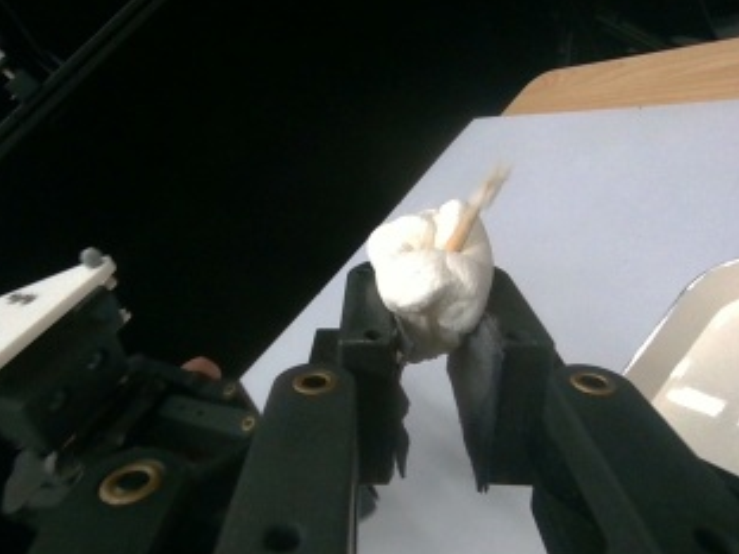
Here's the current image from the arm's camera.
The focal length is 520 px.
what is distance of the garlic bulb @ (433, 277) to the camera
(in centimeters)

I'd say 8.9 cm.

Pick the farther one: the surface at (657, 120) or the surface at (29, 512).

The surface at (657, 120) is further.

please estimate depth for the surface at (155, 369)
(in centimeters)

It's roughly 20.7 cm from the lens.

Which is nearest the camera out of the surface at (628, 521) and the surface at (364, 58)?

That would be the surface at (628, 521).

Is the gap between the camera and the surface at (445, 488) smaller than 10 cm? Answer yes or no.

no

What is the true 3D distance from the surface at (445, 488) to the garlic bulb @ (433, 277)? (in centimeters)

The distance is about 21.4 cm.

